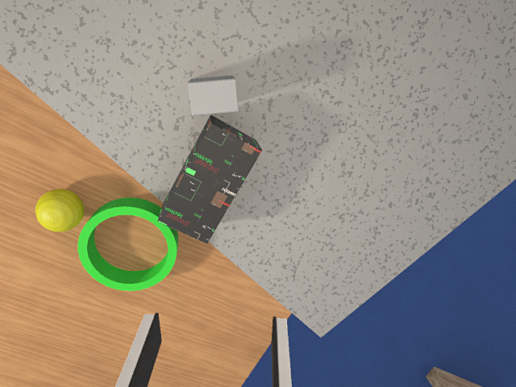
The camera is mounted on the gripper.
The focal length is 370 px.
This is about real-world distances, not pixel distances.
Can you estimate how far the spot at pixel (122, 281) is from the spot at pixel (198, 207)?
Roughly 121 millimeters
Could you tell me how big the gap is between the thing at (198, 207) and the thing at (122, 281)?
Roughly 5 millimeters
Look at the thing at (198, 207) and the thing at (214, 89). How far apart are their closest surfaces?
Roughly 8 millimeters
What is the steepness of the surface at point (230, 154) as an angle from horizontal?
Roughly 0 deg
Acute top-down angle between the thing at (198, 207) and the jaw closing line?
Roughly 61 deg
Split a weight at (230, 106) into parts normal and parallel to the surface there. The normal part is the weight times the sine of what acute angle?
Roughly 90 deg
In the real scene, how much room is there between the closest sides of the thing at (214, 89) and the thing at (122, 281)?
Roughly 105 millimeters
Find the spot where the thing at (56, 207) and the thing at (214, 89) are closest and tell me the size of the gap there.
Roughly 136 millimeters
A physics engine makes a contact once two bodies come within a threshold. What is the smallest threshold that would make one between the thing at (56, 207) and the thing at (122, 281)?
Roughly 5 millimeters
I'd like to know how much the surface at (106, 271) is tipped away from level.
Roughly 90 deg
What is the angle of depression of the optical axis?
Roughly 69 deg
